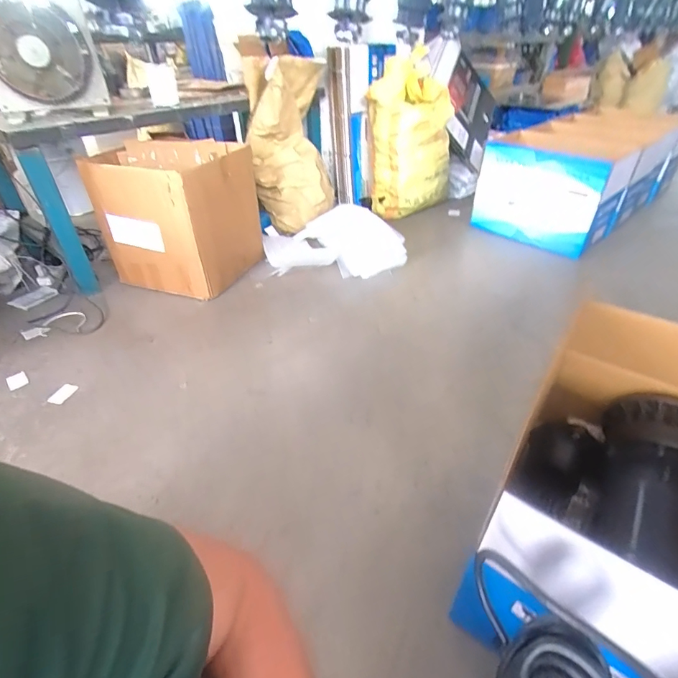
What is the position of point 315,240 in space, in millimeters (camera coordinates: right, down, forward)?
(-96, -404, 1648)

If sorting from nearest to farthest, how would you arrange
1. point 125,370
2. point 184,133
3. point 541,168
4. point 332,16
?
point 125,370 < point 332,16 < point 541,168 < point 184,133

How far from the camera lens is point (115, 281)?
153.1 centimetres

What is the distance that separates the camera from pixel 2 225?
1545mm

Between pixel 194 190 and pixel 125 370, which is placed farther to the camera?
pixel 194 190

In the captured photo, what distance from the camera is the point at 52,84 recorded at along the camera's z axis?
1.23 m

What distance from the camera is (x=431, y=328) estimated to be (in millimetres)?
1275

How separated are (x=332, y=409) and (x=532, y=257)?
3.768 ft

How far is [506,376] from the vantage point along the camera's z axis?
3.393 feet

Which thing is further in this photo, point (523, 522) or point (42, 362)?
point (42, 362)

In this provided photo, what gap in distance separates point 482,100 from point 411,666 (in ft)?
8.74

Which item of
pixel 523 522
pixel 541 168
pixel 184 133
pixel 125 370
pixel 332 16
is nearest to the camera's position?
pixel 523 522

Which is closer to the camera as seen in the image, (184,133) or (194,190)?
(194,190)

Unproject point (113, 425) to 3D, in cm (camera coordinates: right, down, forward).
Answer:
(-58.1, 22.3, 102.7)

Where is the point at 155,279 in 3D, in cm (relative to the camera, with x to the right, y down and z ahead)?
(-71.0, -22.9, 154.6)

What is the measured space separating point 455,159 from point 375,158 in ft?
1.98

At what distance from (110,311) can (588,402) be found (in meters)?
1.41

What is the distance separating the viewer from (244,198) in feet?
5.09

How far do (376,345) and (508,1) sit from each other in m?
1.86

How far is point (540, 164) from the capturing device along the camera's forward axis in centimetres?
152.6

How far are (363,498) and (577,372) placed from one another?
0.51m

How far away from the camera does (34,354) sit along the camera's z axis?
1219 mm

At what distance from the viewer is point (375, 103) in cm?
173.5
